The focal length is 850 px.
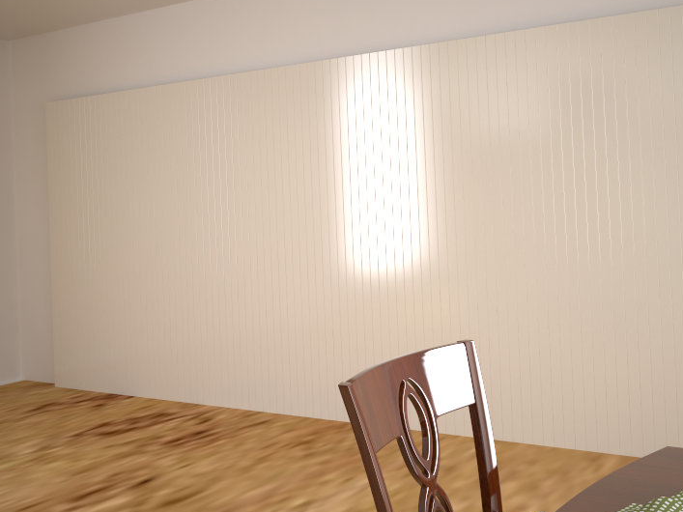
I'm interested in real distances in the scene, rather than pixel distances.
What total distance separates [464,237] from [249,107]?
5.03 feet

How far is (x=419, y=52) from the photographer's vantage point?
4235mm

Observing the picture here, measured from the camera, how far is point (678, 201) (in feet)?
11.8

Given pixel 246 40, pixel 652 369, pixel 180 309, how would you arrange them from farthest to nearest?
pixel 180 309 → pixel 246 40 → pixel 652 369

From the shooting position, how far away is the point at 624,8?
3717 mm

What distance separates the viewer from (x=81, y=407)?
533cm

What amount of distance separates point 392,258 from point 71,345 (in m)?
2.62

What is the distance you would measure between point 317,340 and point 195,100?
1624mm

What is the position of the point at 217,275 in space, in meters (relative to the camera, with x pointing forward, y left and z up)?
(5.10, 0.73, -0.11)

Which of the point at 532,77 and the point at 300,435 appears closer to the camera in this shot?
the point at 532,77

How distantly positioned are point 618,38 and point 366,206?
1.53 metres

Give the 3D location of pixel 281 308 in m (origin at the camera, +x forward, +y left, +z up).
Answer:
(4.85, 0.33, -0.29)

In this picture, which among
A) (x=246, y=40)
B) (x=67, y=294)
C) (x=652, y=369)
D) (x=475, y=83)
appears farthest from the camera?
(x=67, y=294)

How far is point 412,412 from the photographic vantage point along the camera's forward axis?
4.42 m

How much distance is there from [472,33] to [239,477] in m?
2.35

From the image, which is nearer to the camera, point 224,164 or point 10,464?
point 10,464

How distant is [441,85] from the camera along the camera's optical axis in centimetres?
418

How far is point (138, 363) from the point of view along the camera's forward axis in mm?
5524

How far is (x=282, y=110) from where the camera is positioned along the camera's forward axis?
15.6 ft

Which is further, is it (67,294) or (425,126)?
(67,294)

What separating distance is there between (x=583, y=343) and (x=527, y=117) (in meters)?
1.07

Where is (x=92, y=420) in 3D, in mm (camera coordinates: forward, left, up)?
(4969, 1406, -924)

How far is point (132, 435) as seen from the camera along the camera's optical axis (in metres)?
4.60
